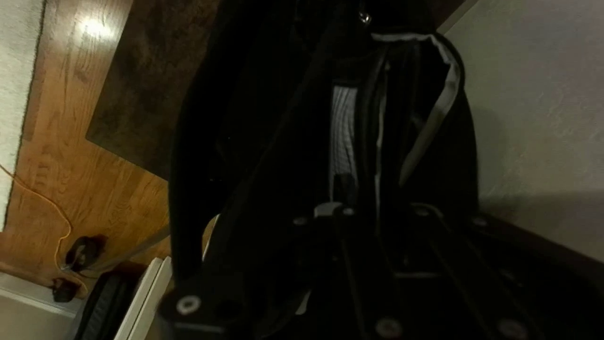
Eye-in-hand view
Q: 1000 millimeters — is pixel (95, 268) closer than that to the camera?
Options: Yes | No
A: No
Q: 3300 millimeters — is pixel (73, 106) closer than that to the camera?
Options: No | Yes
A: Yes
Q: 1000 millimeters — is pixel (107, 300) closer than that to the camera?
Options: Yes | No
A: No
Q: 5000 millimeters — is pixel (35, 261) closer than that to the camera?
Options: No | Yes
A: Yes
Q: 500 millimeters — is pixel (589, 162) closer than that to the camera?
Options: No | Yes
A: Yes
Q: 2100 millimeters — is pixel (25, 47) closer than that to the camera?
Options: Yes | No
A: Yes
